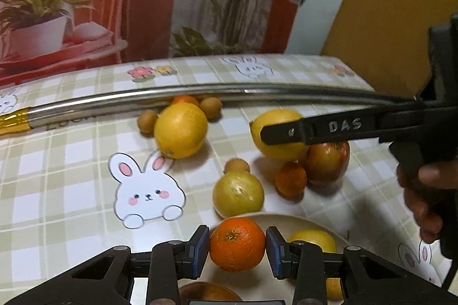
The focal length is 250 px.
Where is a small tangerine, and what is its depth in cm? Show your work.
Pixel: (291, 179)
Edges: (278, 192), (303, 168)
Size in pixels = √((303 − 278)² + (192 − 168)²) = 35 px
Physical size ≈ 3.7 cm
Distance from the camera = focal length × physical size / size in pixels = 250 × 3.7 / 35 = 26.4 cm
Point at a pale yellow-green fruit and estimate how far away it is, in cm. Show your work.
Pixel: (238, 193)
Edges: (212, 198), (262, 187)
Size in pixels = √((262 − 212)² + (198 − 187)²) = 51 px
Physical size ≈ 4.6 cm
Distance from the camera = focal length × physical size / size in pixels = 250 × 4.6 / 51 = 22.5 cm
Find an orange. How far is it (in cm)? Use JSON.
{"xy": [237, 249], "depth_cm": 12.7}
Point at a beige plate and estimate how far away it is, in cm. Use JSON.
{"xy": [311, 222], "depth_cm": 21.5}
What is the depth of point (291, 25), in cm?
68.4
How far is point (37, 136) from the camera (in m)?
0.241
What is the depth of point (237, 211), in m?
0.213
